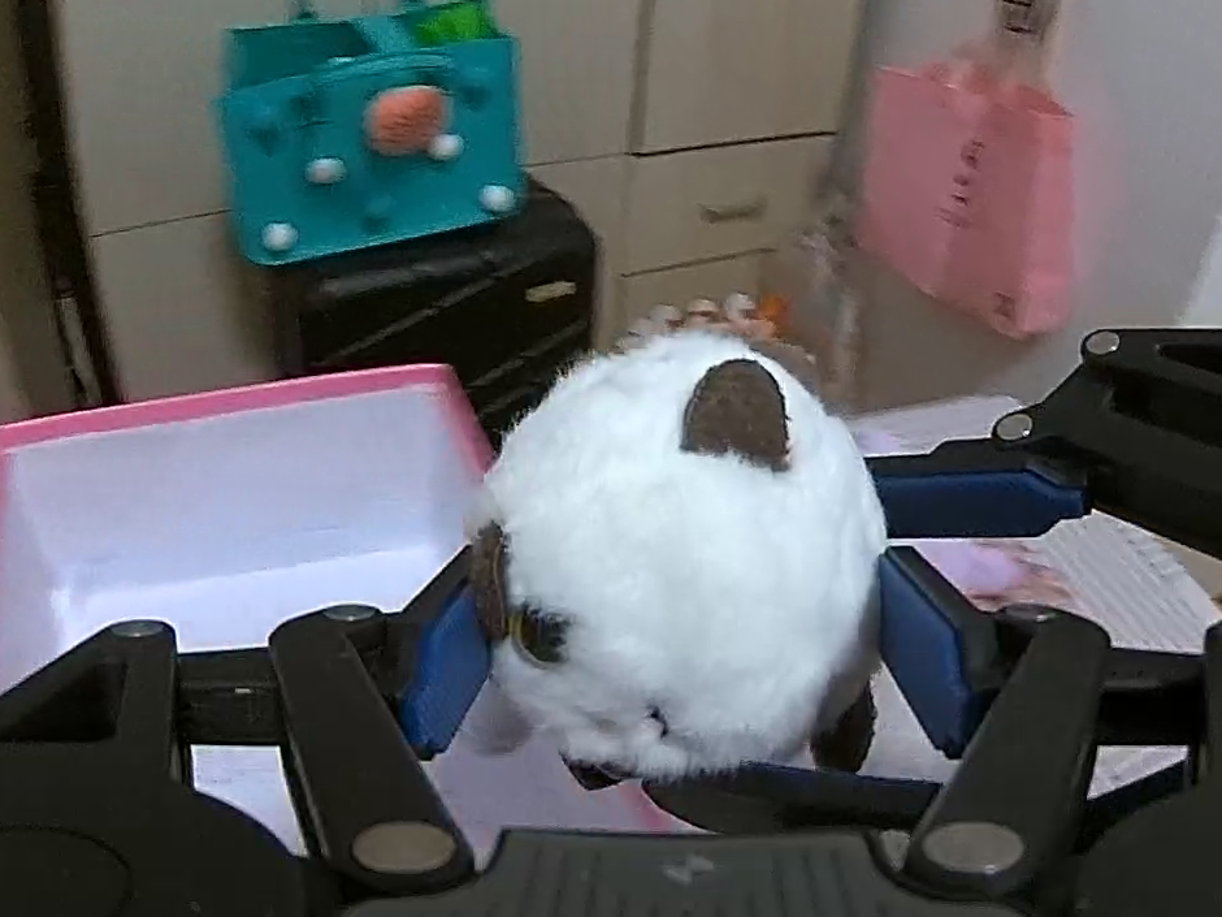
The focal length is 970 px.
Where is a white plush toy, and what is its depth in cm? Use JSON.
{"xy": [681, 532], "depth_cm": 12.9}
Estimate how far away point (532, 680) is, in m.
0.13
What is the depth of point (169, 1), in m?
0.87
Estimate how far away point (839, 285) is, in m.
1.41
